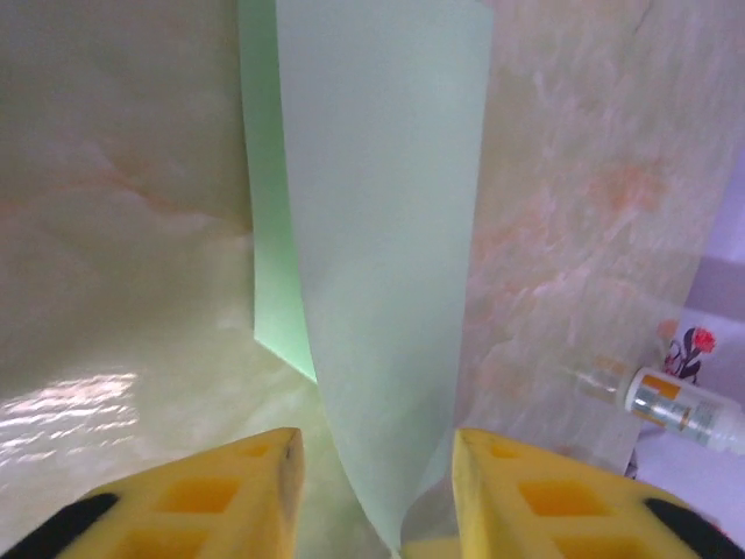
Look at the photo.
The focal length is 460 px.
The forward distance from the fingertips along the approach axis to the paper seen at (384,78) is 3 inches.
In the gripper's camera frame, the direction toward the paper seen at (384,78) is up.
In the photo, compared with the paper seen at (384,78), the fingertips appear lower.
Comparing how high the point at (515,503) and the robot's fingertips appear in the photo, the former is lower.
